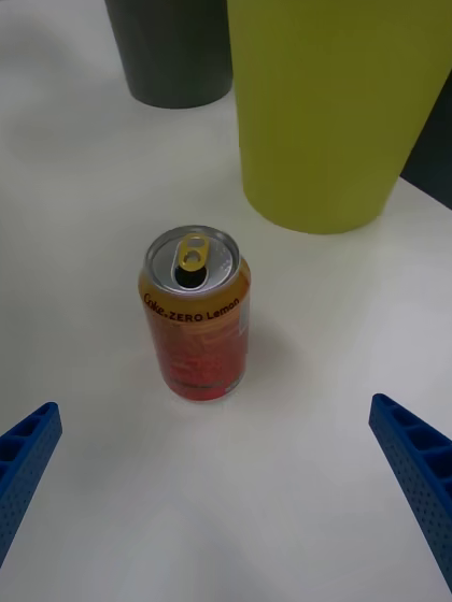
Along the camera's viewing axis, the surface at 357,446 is 12.0 in out.
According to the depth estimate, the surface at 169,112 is 23.6 in from the camera.
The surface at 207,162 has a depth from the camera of 20.5 in.
